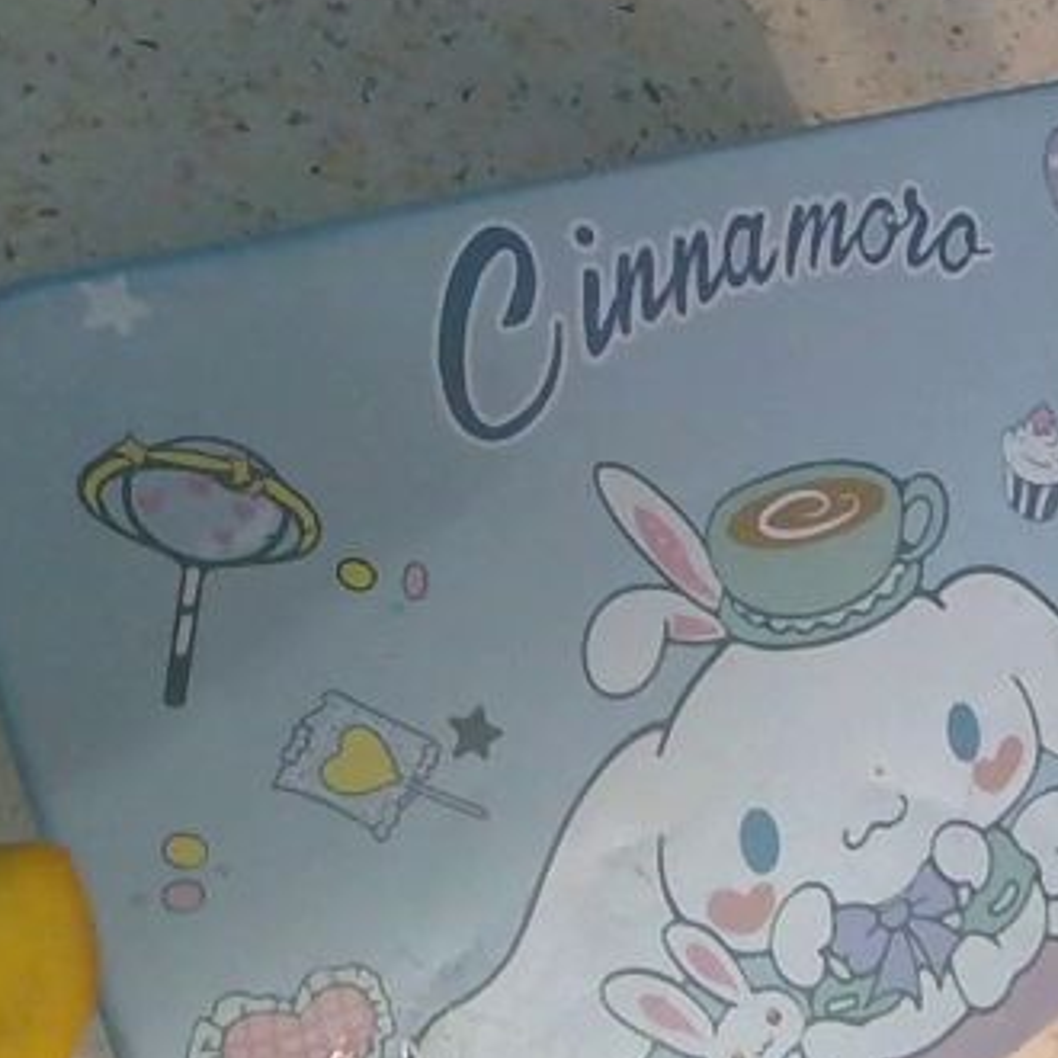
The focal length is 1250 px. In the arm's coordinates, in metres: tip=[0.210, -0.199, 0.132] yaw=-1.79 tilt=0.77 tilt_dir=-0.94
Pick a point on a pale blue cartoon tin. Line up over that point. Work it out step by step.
Pale blue cartoon tin: at (633, 652)
Where the gripper would land: (466, 810)
Error right in the picture ~ 0.020 m
Error up in the picture ~ 0.017 m
Picture right, in the arm's axes = (cos(yaw), sin(yaw)) = (cos(-1.79), sin(-1.79)) = (-0.217, -0.976)
Picture up, in the arm's axes = (-sin(yaw), cos(yaw)) = (0.976, -0.217)
Move = error right * picture right + error up * picture up = 0.020 * (-0.217, -0.976) + 0.017 * (0.976, -0.217) = (0.012, -0.023) m
New position = tip + move = (0.210, -0.199) + (0.012, -0.023) = (0.222, -0.222) m
Length of the move = sqrt(0.012**2 + (-0.023)**2) = 0.026 m
Lined up already (within 0.02 m)? 0.026 >= 0.02, so no
